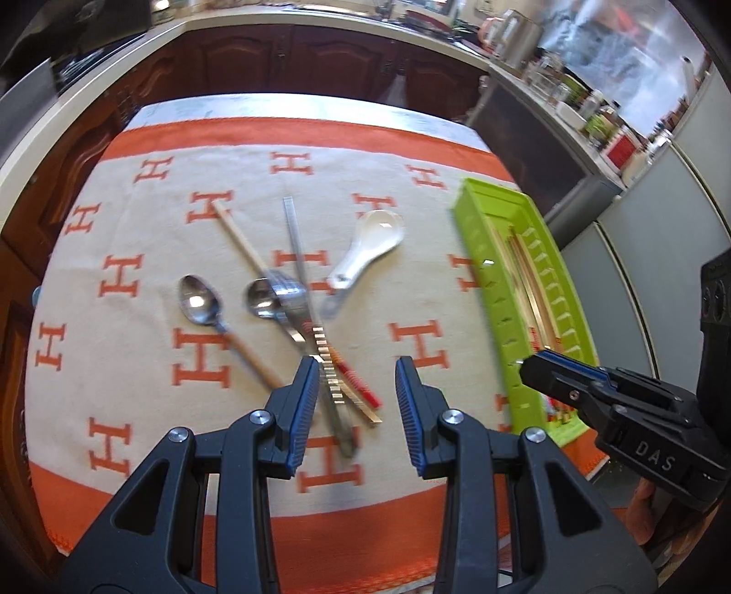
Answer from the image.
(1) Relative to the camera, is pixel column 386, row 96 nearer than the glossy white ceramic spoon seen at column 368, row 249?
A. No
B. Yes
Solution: A
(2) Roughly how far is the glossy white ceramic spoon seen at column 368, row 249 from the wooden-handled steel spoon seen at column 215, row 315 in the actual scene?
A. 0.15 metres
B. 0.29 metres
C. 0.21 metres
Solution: A
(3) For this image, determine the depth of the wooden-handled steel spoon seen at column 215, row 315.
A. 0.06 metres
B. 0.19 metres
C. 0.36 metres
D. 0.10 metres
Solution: B
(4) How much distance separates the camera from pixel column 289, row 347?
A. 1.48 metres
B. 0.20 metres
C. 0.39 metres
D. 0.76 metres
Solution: B
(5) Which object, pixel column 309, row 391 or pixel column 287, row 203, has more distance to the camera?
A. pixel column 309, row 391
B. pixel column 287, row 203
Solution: B
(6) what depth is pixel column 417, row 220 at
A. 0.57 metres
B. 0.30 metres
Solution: B
